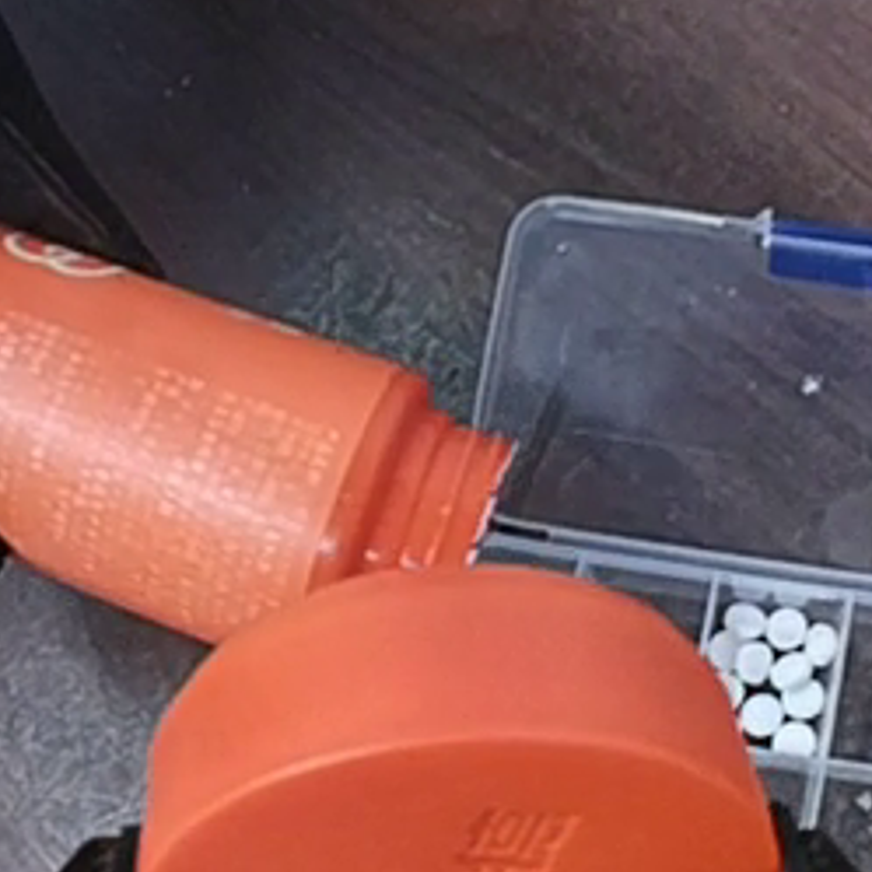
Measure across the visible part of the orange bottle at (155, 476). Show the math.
True size ≈ 4.9 cm
Endpoints: (110, 601), (218, 305)
Apparent size = √((218 − 110)² + (601 − 305)²) = 315 px
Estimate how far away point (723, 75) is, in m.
0.285
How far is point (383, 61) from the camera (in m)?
0.308
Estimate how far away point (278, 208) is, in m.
0.291
